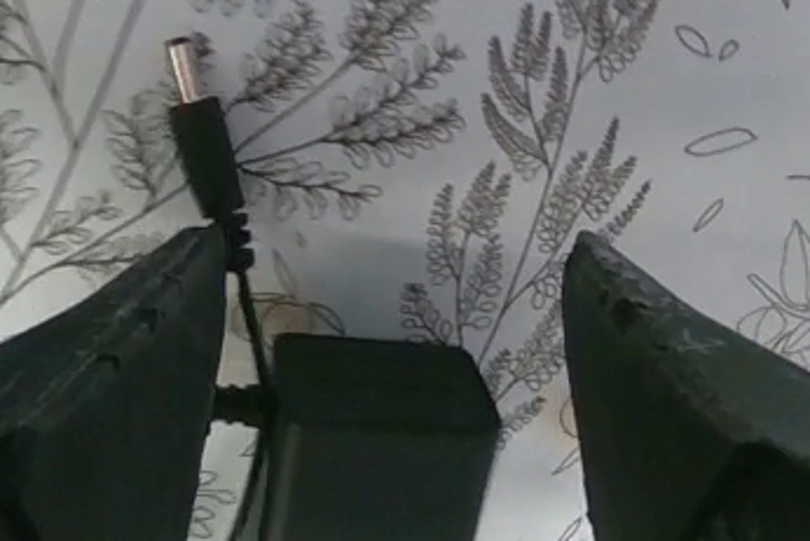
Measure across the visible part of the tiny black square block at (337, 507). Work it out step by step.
True size ≈ 3.4 cm
Edge pixels: (260, 495), (475, 529)
Size in the image = √((475 − 260)² + (529 − 495)²) = 218 px
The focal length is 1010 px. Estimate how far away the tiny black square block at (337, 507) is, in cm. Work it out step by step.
Distance = focal length × true size / size in the image = 1010 × 3.4 / 218 = 15.8 cm
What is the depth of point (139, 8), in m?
0.147
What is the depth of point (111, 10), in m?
0.146
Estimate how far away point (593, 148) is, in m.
0.169
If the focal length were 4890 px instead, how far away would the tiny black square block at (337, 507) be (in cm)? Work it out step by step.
Distance = focal length × true size / size in the image = 4890 × 3.4 / 218 = 76.3 cm
